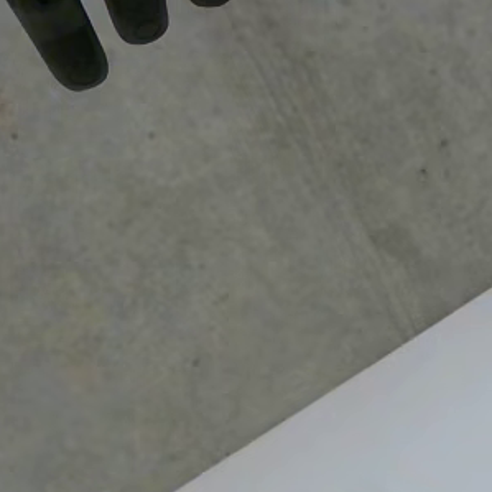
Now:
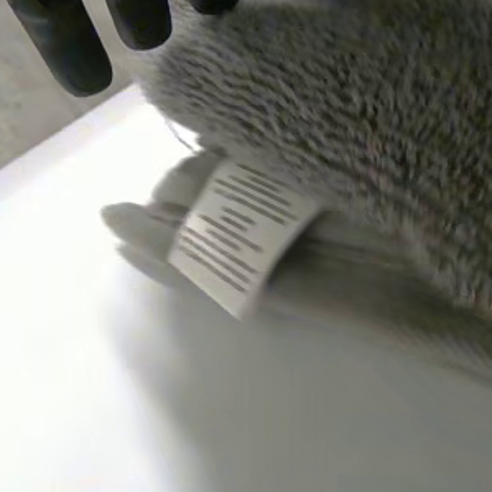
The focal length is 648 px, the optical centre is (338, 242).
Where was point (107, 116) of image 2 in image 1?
[436, 347]
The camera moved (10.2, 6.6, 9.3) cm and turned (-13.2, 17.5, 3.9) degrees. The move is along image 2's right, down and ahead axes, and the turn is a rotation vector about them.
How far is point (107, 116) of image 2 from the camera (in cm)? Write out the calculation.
Match in image 1: (436, 347)
Lens distortion: small
Corrected for the turn = (436, 347) rotated by (13.2, -17.5, -3.9) degrees = (238, 196)
Shift in x = 238 - 107 = 131 px
Pixels from centre = 238 - 338 = -100 px
Depth = (focal length * move right - pixels from centre * move ahead) / shift = (648 * 10.2 - (-100) * 9.3) / 131 = (6609.6 - (-930)) / 131 = 7539.6 / 131 = 57.6 cm
